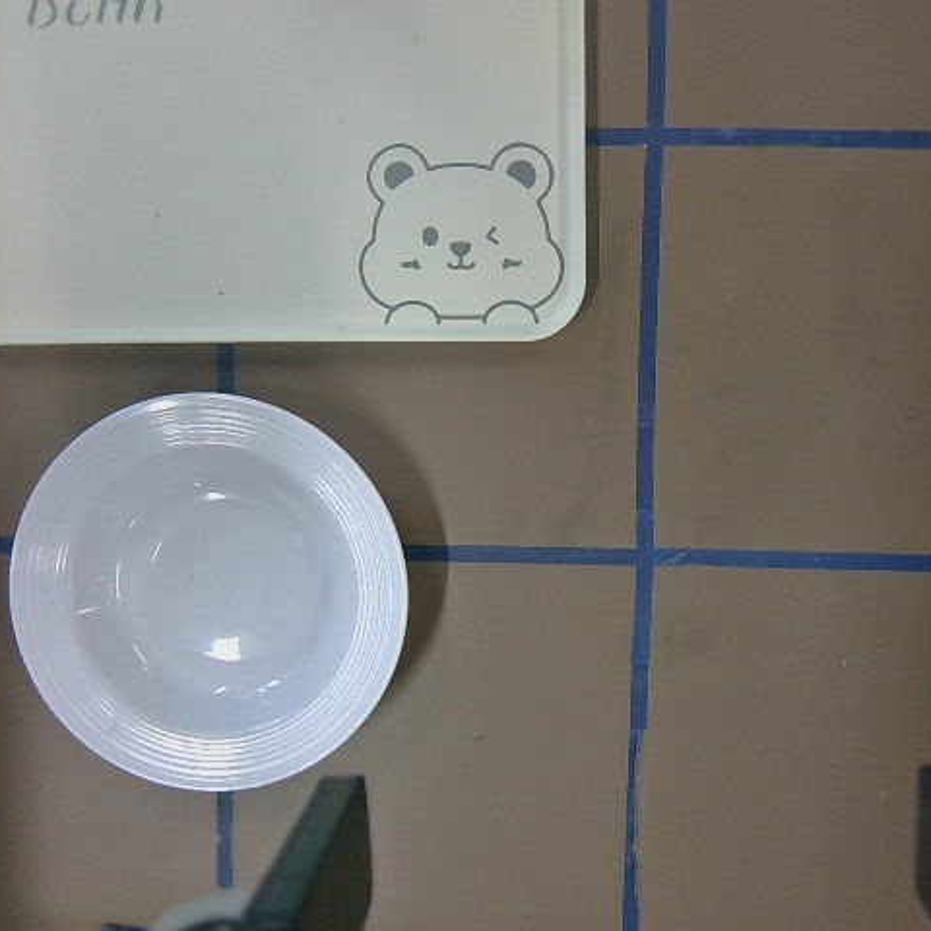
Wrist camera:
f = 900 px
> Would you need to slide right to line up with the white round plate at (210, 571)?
no
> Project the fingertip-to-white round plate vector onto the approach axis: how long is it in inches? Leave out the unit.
14.2
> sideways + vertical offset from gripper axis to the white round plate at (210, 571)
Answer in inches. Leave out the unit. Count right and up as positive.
-8.7, -1.7
